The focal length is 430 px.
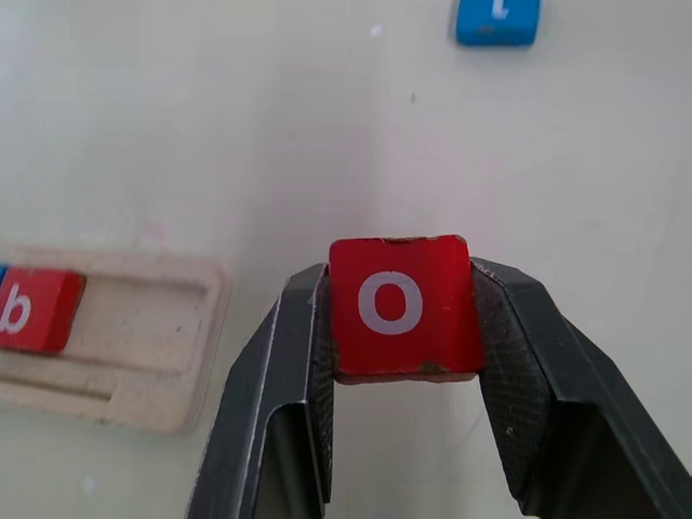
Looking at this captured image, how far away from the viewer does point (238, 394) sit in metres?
0.064

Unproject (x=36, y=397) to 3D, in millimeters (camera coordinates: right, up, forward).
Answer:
(-110, -50, 153)

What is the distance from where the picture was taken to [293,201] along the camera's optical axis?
0.543 ft

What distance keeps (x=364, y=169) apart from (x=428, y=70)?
50mm

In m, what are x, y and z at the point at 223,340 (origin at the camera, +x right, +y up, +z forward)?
(-0.041, -0.028, 0.150)

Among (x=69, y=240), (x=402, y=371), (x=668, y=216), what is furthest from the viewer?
(x=69, y=240)

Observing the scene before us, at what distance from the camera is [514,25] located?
16.3 centimetres

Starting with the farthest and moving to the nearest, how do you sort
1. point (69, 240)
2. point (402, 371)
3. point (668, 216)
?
point (69, 240) > point (668, 216) > point (402, 371)

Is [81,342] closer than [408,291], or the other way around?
[408,291]

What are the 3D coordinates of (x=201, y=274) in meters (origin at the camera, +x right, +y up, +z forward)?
(-0.052, -0.006, 0.160)

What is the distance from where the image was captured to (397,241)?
0.100m

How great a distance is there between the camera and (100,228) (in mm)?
179

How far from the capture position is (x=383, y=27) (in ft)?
0.604

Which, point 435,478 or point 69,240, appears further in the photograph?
point 69,240

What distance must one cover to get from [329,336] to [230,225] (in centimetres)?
9.2

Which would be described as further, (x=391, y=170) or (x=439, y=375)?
(x=391, y=170)

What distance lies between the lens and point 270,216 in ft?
0.540

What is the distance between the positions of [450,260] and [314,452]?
0.052 meters

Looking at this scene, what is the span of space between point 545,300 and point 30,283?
180 millimetres

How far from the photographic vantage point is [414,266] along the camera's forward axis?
97 millimetres

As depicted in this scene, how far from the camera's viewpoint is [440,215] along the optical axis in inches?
6.02

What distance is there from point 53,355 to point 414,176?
151 millimetres

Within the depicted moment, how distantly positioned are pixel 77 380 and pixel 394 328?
0.125 m
